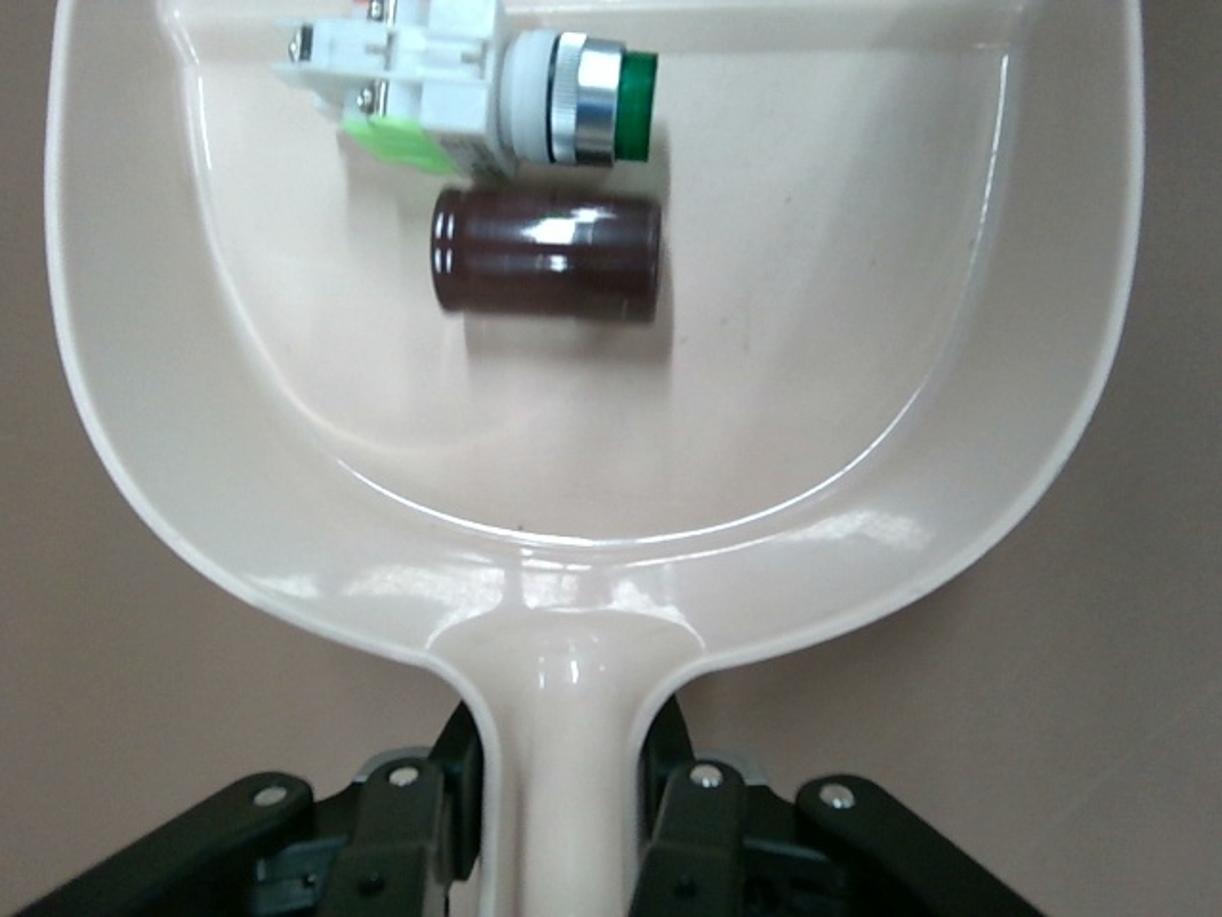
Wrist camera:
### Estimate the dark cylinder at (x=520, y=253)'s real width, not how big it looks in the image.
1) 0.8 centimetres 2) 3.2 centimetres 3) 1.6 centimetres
2

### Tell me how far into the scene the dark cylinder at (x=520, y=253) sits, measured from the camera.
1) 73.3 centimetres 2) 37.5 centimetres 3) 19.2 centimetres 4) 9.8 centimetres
3

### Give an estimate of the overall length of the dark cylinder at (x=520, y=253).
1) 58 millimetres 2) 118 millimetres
1

